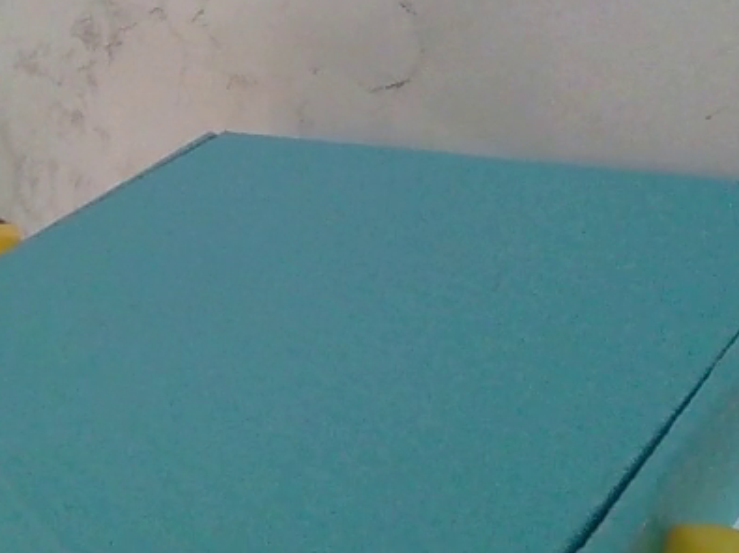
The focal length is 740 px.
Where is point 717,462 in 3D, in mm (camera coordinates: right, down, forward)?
(47, 25, 105)

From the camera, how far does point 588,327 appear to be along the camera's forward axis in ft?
0.38

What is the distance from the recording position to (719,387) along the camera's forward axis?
4.03 inches

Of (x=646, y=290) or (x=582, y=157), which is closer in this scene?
(x=646, y=290)

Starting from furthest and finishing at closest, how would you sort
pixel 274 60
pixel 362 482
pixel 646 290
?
pixel 274 60 > pixel 646 290 > pixel 362 482

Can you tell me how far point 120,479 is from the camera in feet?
0.36

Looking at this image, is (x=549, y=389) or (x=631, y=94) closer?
(x=549, y=389)

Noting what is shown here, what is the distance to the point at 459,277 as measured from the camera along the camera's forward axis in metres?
0.14

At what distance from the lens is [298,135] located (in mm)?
268

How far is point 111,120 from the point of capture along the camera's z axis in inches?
15.77

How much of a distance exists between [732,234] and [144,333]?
108mm

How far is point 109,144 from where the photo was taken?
40.7 centimetres

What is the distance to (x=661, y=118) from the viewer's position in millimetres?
166

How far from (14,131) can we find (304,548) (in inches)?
22.28

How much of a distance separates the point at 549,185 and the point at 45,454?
111 millimetres

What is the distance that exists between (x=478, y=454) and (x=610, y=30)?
0.375 feet

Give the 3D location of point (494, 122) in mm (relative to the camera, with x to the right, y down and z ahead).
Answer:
(33, -41, 199)

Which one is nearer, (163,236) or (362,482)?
(362,482)

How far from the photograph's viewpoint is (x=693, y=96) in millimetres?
160

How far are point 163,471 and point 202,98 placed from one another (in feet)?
0.79

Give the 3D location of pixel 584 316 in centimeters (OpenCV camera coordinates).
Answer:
(3.3, 0.6, 11.9)

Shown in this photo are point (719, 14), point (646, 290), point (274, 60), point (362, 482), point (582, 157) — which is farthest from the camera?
point (274, 60)
